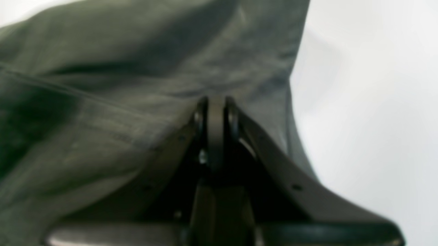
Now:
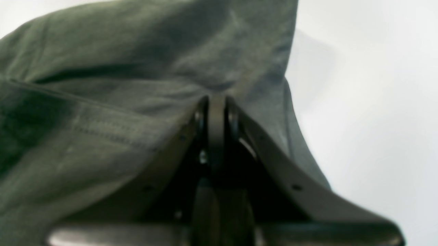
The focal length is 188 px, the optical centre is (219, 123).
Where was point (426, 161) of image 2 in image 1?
[383, 138]
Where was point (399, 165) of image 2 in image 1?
[360, 140]
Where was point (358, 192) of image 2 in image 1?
[323, 161]
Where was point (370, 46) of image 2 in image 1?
[346, 38]
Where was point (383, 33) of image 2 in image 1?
[358, 26]
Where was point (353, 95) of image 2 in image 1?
[327, 80]
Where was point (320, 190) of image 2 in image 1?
on the gripper
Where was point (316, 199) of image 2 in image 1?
on the gripper
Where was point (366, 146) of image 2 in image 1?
[334, 124]
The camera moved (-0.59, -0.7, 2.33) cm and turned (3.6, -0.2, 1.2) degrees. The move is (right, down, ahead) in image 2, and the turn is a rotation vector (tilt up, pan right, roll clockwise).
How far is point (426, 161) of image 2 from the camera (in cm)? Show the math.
Match in image 1: (383, 138)
Lens distortion: too large to triangulate
Depth ≈ 11.9 cm
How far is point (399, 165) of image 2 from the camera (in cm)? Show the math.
Match in image 1: (360, 140)
Lens distortion: small
Corrected for the turn = (360, 140) rotated by (-3.6, 0.2, -1.2) degrees = (363, 149)
Disparity in x = 363 - 399 = -36 px
Pixels from centre = 363 - 219 = 144 px
Depth = (focal length × move right - pixels from centre × move ahead) / disparity = (188 × (-0.59) - 144 × 2.33) / (-36) = (-110.92 - 335.52) / (-36) = -446.44 / (-36) = 12.4 cm
